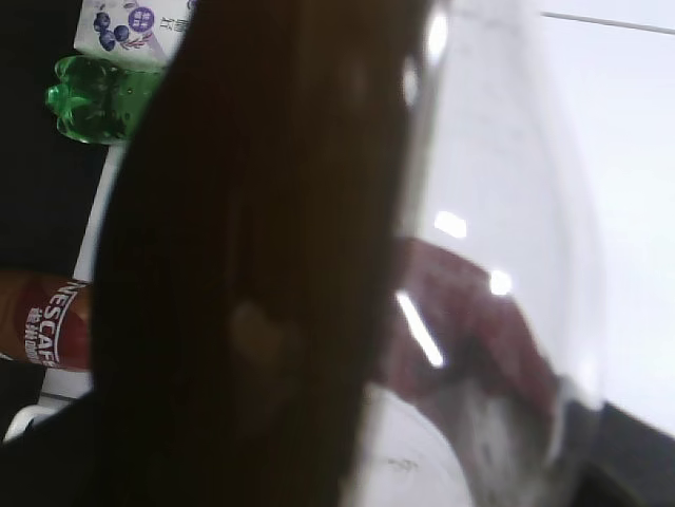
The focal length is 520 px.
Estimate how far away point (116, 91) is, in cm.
38.0
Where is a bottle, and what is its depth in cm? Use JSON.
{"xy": [99, 99], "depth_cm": 37.4}
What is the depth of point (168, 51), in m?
0.39
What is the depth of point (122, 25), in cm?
39.3
